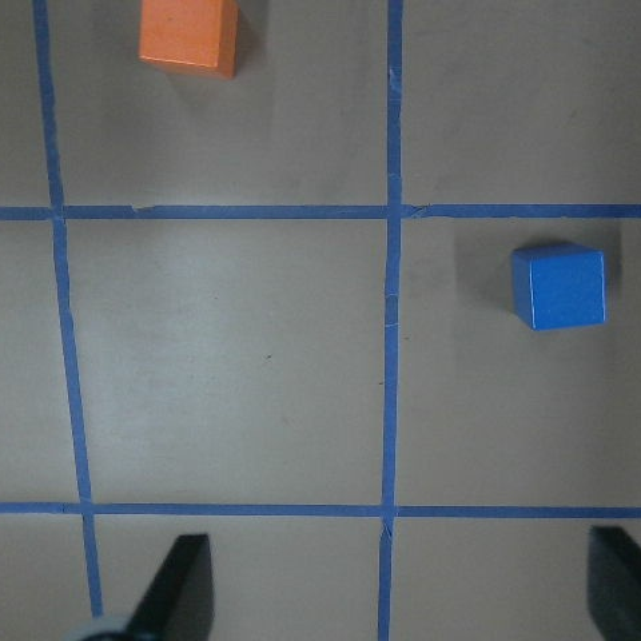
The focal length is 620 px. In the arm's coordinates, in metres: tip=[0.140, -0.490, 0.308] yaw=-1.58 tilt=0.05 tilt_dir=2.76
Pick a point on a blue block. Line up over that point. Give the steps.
Blue block: at (558, 279)
Where the gripper would land: (374, 331)
Error right in the image ≈ 0.122 m
Error up in the image ≈ 0.041 m
Image right, in the arm's axes = (cos(yaw), sin(yaw)) = (cos(-1.58), sin(-1.58)) = (-0.009, -1.000)
Image up, in the arm's axes = (-sin(yaw), cos(yaw)) = (1.000, -0.009)
Move = error right * image right + error up * image up = 0.122 * (-0.009, -1.000) + 0.041 * (1.000, -0.009) = (0.040, -0.122) m
Target = tip + move = (0.140, -0.490) + (0.040, -0.122) = (0.180, -0.612) m
Distance to move = sqrt(0.040^2 + (-0.122)^2) = 0.128 m
Lined up before moving (within 0.02 m)? 0.128 >= 0.02, so no
